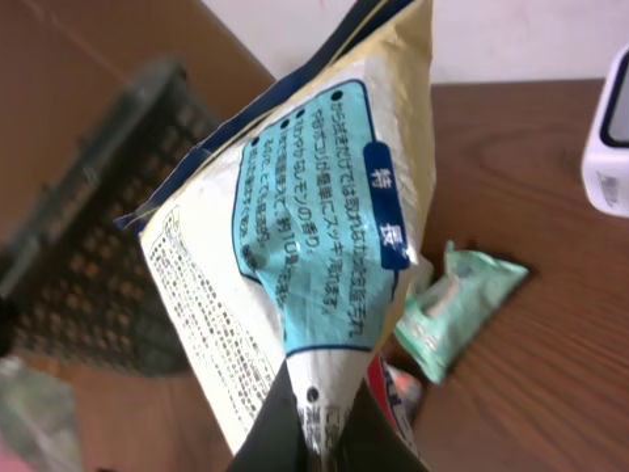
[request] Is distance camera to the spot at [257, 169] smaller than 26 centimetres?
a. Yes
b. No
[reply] a. Yes
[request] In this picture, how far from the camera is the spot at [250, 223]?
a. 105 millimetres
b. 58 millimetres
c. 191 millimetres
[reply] a. 105 millimetres
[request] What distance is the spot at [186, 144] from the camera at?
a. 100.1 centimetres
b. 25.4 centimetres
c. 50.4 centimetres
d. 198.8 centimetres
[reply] c. 50.4 centimetres
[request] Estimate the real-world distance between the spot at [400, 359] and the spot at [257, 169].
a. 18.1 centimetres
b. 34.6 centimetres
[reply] b. 34.6 centimetres
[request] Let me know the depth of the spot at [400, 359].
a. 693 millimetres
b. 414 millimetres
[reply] b. 414 millimetres
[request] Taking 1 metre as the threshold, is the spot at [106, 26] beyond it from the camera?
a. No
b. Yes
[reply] a. No
